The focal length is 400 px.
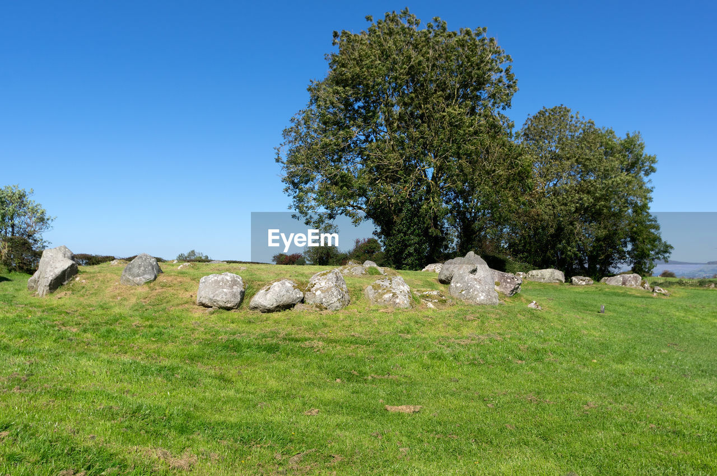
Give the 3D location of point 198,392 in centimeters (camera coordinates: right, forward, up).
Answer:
(-373, 945, -361)

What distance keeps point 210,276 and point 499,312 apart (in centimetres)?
1351

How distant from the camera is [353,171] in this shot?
3453 cm

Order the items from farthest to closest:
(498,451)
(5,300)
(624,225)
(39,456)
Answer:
(624,225) > (5,300) > (498,451) > (39,456)

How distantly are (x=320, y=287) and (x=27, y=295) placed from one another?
1548 centimetres

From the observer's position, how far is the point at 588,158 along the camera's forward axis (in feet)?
138

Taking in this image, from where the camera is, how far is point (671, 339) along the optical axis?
61.2 feet

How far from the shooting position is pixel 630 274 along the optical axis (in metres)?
37.9

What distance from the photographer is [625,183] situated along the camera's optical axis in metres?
43.5

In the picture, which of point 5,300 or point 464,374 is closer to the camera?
point 464,374

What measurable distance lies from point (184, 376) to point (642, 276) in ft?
164

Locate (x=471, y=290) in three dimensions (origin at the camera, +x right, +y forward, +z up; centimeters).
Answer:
(591, 2119, -273)

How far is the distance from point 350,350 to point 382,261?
24.9 m

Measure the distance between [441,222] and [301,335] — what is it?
24.7 metres

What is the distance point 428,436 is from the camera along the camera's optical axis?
319 inches

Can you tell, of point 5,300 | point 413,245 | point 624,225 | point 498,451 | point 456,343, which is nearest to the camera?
point 498,451

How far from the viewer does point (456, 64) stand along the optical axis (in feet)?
115

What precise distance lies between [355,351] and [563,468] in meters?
7.68

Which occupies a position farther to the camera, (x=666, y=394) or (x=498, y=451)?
(x=666, y=394)

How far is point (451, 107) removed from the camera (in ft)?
110

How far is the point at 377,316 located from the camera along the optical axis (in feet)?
56.5

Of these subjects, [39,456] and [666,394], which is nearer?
[39,456]

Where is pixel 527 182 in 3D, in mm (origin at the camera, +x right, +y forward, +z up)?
(15202, 36312, 5025)
